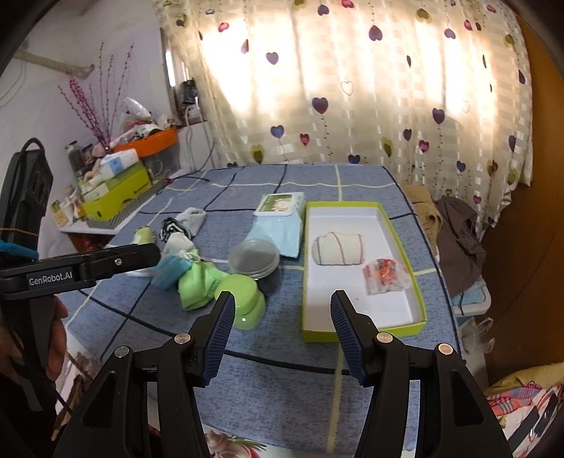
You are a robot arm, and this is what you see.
For grasp planning: is the width of the rolled sock at (337, 248) more than 3 inches? No.
Which way, right or left, should the small packet at (385, 276) be shifted to be centred horizontally in the image? left
With respect to the small packet at (385, 276), what is the relative position of the rolled sock at (337, 248) along the camera's left/right, up/down and forward/back axes? I need it in inches. left by 2.3 / up by 1.4 / forward by 1.6
